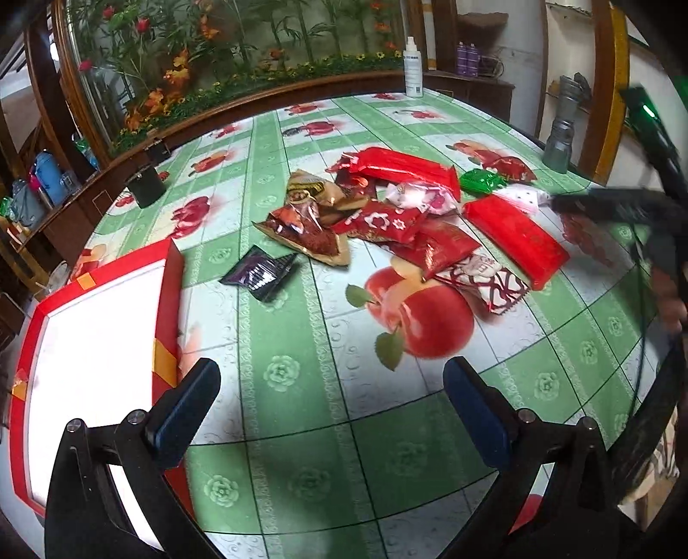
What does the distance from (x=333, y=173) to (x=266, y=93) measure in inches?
42.43

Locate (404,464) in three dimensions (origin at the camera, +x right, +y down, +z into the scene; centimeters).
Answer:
(3.7, 9.3, 10.8)

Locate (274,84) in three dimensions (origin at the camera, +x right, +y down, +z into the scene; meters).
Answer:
(-0.277, -0.968, 1.017)

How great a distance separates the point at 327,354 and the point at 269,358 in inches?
1.45

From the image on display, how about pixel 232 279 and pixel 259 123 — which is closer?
pixel 232 279

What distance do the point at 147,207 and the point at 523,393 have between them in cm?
51.1

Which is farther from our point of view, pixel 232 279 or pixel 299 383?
pixel 232 279

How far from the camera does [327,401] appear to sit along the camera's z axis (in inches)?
5.40

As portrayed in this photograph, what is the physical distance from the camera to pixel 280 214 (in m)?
0.201

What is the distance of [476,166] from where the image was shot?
0.275 metres

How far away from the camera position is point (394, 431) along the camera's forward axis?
12.1cm

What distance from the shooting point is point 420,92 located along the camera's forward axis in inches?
20.60

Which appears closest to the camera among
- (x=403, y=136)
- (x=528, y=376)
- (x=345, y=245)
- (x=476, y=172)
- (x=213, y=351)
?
(x=528, y=376)

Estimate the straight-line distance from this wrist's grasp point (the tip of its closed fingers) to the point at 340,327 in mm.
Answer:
37

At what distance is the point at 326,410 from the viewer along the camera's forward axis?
0.134 m

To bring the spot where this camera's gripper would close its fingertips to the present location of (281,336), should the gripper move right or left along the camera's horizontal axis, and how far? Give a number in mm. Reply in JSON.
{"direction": "left", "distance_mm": 32}

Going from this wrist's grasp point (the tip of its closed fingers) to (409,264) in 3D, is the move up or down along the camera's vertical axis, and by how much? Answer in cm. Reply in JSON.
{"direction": "up", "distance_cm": 4.8}

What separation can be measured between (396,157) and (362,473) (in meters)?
0.278

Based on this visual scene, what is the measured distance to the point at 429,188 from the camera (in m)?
0.203

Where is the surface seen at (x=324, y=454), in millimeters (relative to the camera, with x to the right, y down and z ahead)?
(-3, 90, 118)

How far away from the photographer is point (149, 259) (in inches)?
8.64

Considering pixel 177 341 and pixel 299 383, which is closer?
pixel 299 383

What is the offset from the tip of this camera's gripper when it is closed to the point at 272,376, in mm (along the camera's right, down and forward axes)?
(-35, 22, 20)

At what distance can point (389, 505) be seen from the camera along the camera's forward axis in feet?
0.311

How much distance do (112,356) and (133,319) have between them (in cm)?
4.1

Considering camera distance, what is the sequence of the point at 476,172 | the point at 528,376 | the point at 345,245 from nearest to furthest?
the point at 528,376 → the point at 345,245 → the point at 476,172

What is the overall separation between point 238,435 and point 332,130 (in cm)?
44.8
